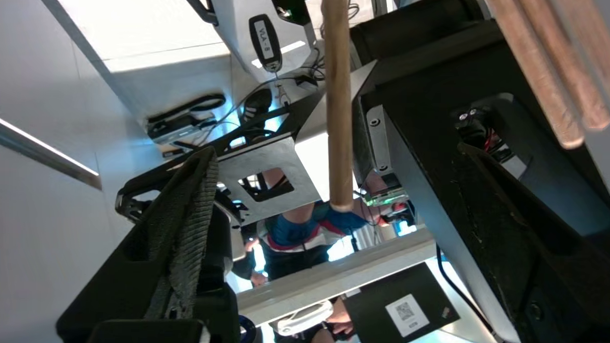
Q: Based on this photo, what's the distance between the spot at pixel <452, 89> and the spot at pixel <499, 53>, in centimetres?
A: About 5.5 cm.
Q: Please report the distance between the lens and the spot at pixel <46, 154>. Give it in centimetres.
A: About 47.3 cm.
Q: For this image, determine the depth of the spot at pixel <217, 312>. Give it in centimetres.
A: About 32.7 cm.
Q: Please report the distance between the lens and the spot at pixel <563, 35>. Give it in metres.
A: About 0.099 m.
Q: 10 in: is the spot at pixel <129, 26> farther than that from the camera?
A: Yes.
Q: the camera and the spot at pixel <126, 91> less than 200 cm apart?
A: Yes.
